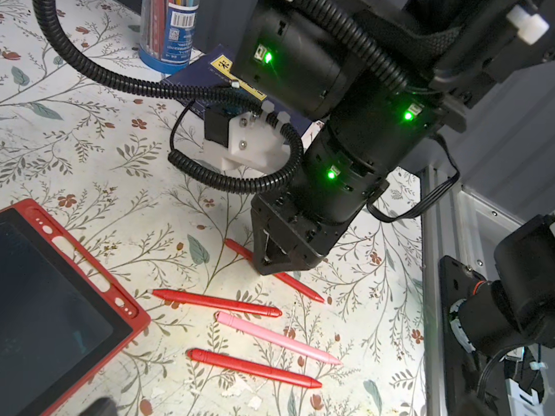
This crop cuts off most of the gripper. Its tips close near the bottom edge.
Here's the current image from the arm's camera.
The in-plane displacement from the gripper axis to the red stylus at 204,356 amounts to 6.1 cm to the left and 12.0 cm down.
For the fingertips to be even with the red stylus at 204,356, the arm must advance 12.9 cm.
